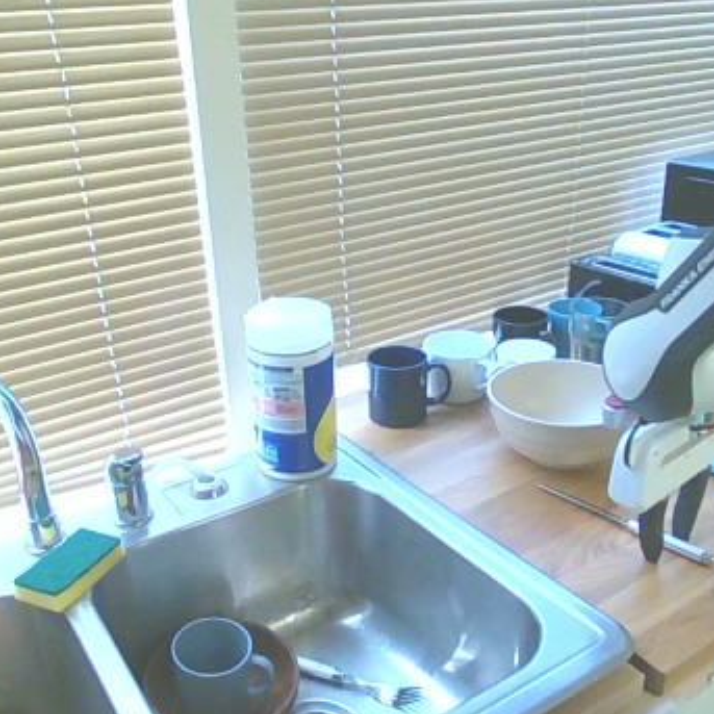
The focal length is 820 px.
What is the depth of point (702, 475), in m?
0.850
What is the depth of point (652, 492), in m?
0.772
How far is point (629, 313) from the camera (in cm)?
65.7
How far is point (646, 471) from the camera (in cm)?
75.2
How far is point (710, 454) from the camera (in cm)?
83.0
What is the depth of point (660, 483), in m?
0.778
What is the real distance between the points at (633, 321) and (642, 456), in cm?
16.2
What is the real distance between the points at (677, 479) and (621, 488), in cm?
7.1
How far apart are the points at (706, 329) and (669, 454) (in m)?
0.237
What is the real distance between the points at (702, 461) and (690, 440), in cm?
4.2
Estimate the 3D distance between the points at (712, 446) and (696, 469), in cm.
3.2
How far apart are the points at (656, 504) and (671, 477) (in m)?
0.033
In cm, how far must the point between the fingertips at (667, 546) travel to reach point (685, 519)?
3.7
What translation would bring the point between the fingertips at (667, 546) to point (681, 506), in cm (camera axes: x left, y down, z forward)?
-1.9, -4.1, 0.7
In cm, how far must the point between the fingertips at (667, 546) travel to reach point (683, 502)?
5.0
